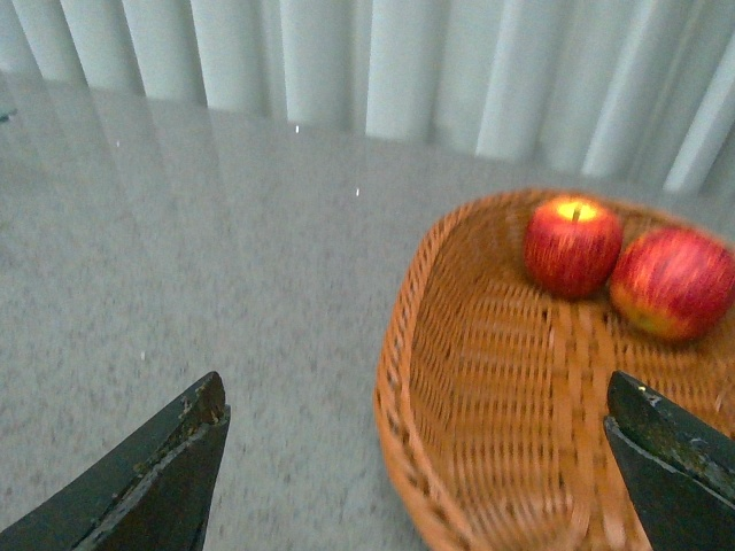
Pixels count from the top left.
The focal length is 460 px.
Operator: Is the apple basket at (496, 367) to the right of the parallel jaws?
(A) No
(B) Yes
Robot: B
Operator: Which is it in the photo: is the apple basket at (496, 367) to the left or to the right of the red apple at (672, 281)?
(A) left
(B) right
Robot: A
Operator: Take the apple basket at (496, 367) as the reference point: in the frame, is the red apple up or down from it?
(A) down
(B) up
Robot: B
